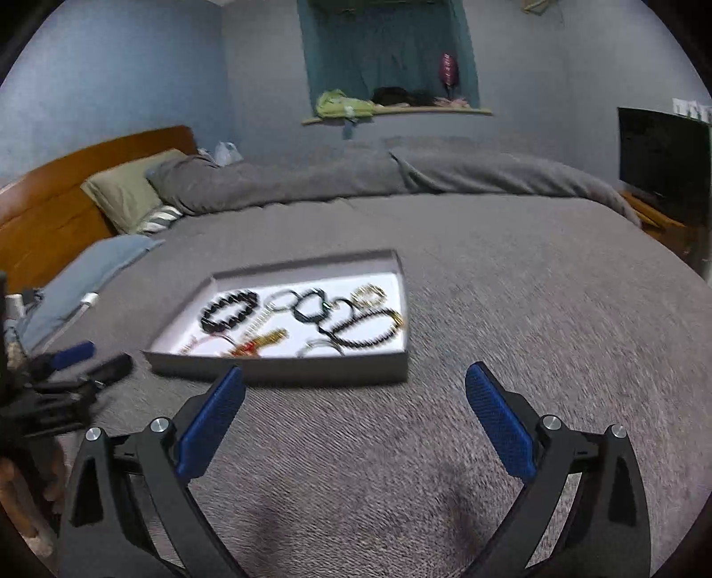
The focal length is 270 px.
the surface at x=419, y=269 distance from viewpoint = 365 mm
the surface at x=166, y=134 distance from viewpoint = 1225 mm
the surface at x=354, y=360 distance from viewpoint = 202 mm
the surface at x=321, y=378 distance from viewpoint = 216 mm
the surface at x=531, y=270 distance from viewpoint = 316 mm
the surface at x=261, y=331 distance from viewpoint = 306 mm
